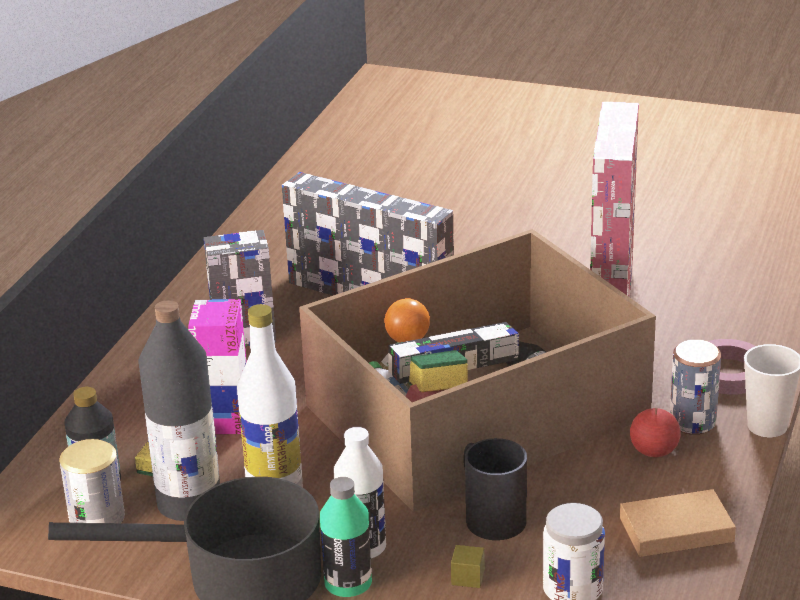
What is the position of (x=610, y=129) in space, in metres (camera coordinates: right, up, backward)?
(0.316, 0.256, -2.710)

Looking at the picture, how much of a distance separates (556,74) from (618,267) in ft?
9.363

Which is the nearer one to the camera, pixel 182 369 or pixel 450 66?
pixel 182 369

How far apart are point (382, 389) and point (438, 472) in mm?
137

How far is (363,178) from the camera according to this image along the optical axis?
128.06 inches

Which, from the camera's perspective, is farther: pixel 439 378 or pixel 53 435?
pixel 53 435

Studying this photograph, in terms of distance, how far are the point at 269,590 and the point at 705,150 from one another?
1.438 metres

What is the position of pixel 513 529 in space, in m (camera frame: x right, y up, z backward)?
(0.148, -0.300, -2.364)

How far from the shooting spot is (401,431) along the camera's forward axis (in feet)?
7.804

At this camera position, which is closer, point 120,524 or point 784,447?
point 120,524

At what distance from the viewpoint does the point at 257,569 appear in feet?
7.244

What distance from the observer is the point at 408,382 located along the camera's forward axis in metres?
2.545

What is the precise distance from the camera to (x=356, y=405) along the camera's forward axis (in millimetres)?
2483

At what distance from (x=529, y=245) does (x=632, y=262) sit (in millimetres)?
269

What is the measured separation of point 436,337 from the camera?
98.65 inches

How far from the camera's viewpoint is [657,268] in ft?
9.671

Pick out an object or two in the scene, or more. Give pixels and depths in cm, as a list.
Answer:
- cup (770,388): 248.7 cm

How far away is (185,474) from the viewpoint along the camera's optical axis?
2.382 metres
